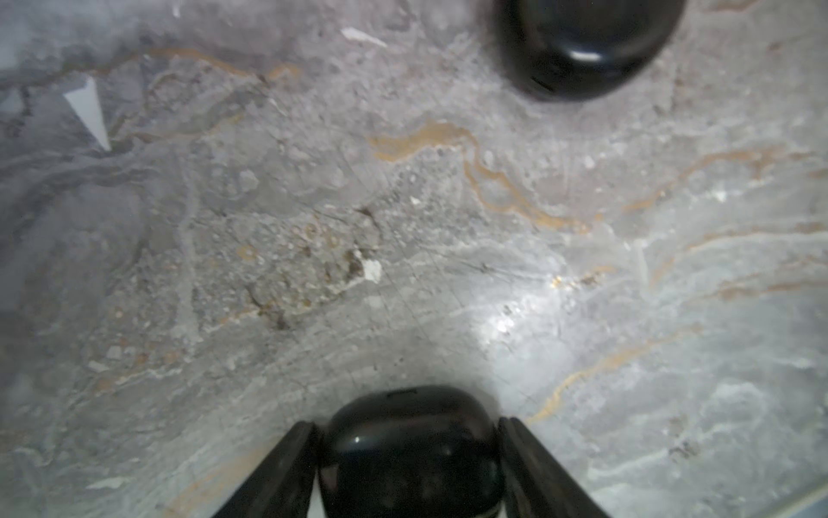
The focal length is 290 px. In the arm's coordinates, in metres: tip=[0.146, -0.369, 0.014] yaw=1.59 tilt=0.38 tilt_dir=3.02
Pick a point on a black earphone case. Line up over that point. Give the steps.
Black earphone case: pixel (410, 448)
Where the gripper would land: (406, 429)
Offset right in the image ≈ 0.000 m
Offset up in the image ≈ 0.005 m, after correcting for the viewing angle (in raw pixels, the point is below the landing spot)
Image right, in the arm's axes = (cos(yaw), sin(yaw)) = (cos(1.59), sin(1.59)) = (-0.019, 1.000)
Image up, in the arm's axes = (-sin(yaw), cos(yaw)) = (-1.000, -0.019)
Move = offset right · image right + offset up · image up = 0.000 · (-0.019, 1.000) + 0.005 · (-1.000, -0.019) = (-0.005, 0.000) m
Target = tip + move = (0.146, -0.369) + (-0.005, 0.000) = (0.141, -0.369) m
Length of the move = √((-0.005)² + 0.000²) = 0.005 m
Already lined up (within 0.02 m)? 0.005 < 0.02, so yes
